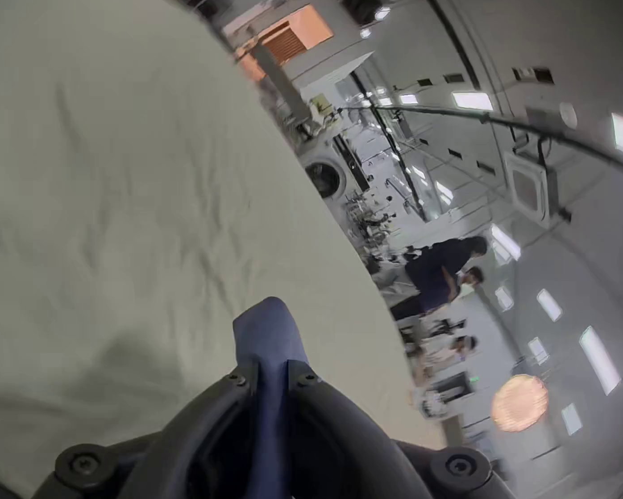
please estimate depth for the spot at pixel (303, 178)
Use mm. A rough figure will do.
947 mm

Give the depth of the spot at pixel (129, 96) relative to the camera. Use mm. A rough figure will do.
212 mm

Of the spot at pixel (163, 413) and the spot at pixel (276, 102), which sits deeper in the scene?
The spot at pixel (276, 102)

Has the spot at pixel (239, 253) got more than 200 mm of space between it and the camera?
Yes

